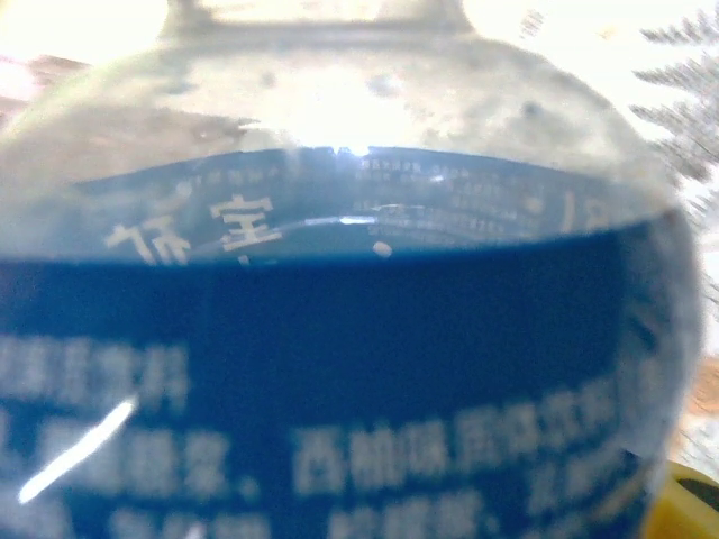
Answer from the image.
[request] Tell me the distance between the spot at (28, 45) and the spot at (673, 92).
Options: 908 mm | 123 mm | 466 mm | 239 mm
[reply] 466 mm
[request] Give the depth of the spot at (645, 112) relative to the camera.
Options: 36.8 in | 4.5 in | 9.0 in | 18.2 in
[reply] 9.0 in
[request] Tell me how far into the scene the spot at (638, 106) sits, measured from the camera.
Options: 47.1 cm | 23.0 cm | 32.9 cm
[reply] 23.0 cm
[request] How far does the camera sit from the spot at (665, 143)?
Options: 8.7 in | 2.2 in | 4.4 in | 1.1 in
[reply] 8.7 in
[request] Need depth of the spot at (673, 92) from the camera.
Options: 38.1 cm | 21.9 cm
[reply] 21.9 cm
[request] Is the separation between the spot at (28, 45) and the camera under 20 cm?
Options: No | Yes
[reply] No
